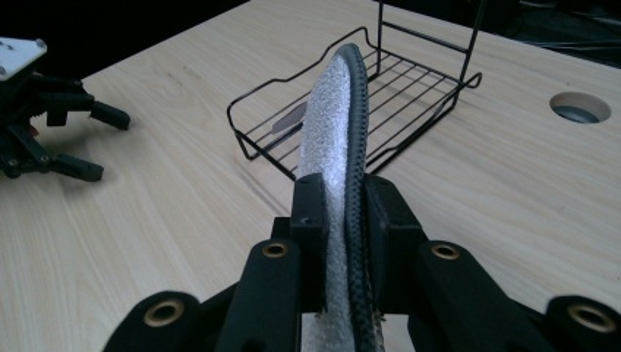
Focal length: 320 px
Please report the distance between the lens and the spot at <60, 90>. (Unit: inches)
Depth: 14 in.
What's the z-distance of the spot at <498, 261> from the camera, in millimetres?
Maybe 226 mm.
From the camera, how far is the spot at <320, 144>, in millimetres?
It's roughly 129 mm from the lens.
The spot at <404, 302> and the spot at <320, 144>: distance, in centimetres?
7 cm or so.
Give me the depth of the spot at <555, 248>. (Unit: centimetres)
It's 23 cm away.
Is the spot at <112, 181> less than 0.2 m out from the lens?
no
